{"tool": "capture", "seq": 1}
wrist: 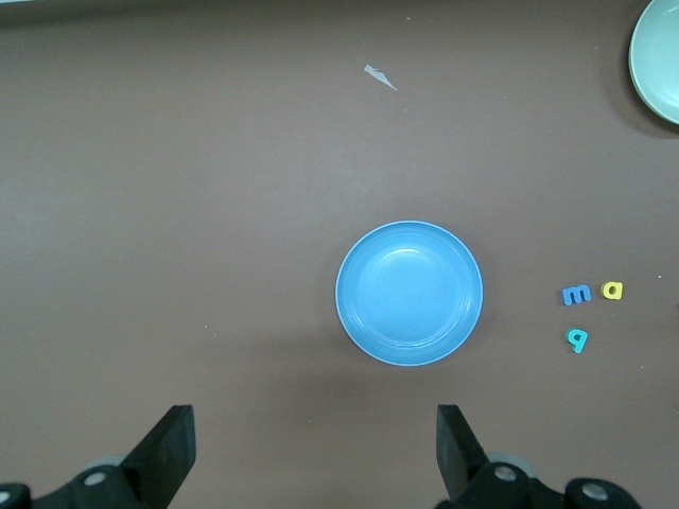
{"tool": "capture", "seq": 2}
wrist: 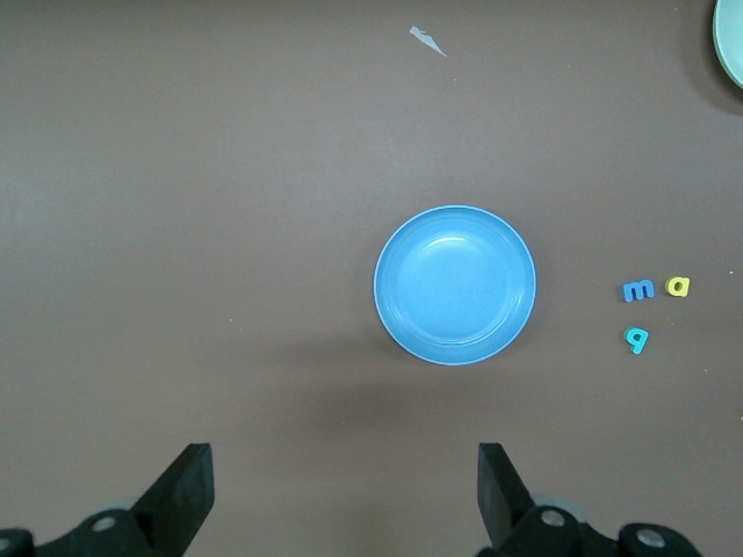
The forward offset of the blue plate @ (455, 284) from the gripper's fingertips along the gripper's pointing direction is 41 cm.
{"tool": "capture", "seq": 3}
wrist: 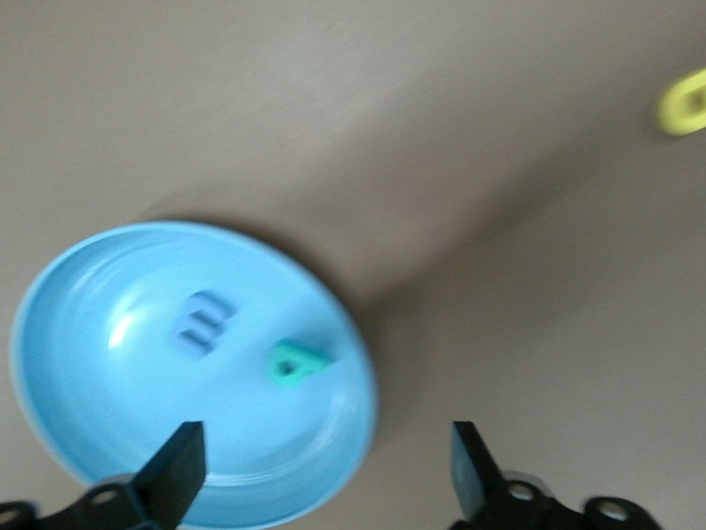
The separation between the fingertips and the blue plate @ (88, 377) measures 17 cm.
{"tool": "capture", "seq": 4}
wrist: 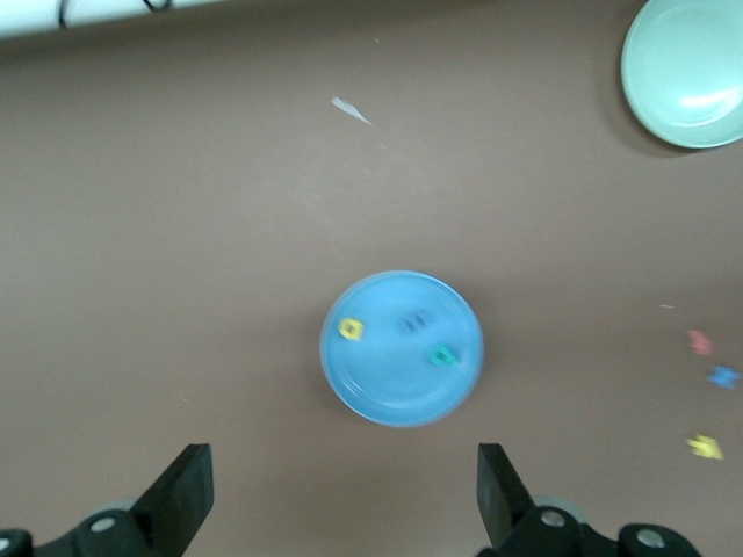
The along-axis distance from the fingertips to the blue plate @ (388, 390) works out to 41 cm.
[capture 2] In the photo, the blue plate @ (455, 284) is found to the right of the gripper.
